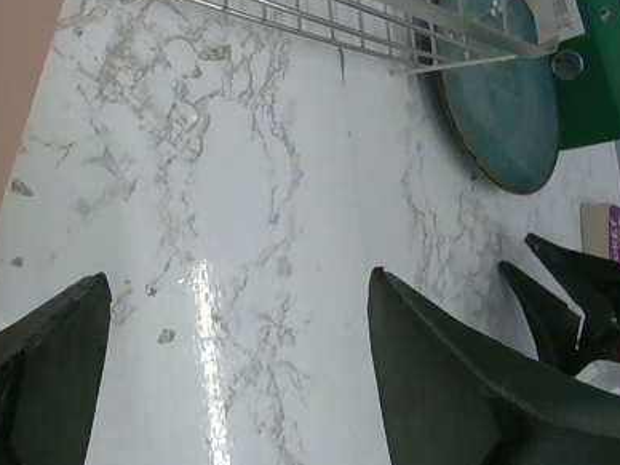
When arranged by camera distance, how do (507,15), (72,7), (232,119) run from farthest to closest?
(507,15) → (232,119) → (72,7)

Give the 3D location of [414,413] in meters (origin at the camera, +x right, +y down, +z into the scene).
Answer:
(0.018, 0.031, 0.110)

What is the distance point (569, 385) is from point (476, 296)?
46.6 centimetres

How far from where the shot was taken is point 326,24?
0.369 metres

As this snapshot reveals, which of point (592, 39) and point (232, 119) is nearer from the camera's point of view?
point (232, 119)

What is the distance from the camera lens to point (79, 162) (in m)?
0.295

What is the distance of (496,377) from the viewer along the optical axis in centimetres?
8.8

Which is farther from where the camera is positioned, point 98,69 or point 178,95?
point 178,95

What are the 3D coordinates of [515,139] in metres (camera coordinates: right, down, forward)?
(0.187, -0.086, 0.594)

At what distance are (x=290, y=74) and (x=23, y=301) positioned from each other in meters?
0.227

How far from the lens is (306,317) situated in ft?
1.290

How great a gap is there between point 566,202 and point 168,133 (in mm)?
497

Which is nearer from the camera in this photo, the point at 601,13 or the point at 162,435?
the point at 162,435

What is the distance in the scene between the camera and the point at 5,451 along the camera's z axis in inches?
3.25

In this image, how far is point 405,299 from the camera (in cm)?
12.3

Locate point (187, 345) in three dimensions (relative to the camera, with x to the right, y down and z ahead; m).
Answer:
(-0.065, 0.060, 0.329)

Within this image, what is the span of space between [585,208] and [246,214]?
0.481m

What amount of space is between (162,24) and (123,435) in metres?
0.219

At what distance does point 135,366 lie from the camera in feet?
0.999

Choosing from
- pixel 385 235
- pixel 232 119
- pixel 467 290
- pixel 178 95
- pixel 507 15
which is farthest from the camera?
pixel 507 15

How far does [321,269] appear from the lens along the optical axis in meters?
0.409

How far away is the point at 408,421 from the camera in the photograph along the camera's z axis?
115 millimetres

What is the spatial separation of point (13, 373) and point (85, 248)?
218 millimetres
